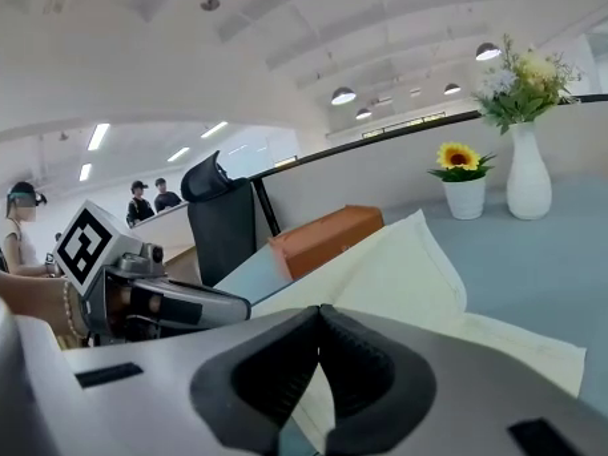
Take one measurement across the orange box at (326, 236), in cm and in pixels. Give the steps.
Physical size ≈ 24.8 cm
Edge pixels: (278, 261), (380, 210)
Size in pixels = √((380 − 278)² + (261 − 210)²) = 114 px
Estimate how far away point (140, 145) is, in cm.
349.8
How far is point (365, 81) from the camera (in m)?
4.728
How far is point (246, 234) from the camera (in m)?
0.703
